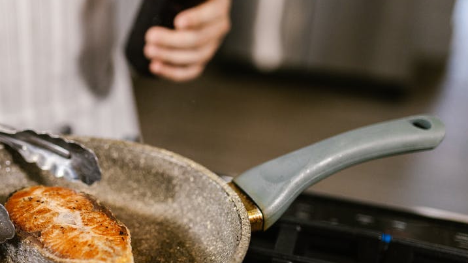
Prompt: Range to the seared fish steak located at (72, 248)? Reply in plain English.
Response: The camera sees the seared fish steak located at (72, 248) at a depth of 597 mm.

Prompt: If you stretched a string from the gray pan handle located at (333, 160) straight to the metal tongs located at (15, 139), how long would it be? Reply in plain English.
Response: A string stretched from the gray pan handle located at (333, 160) to the metal tongs located at (15, 139) would measure 242 mm.

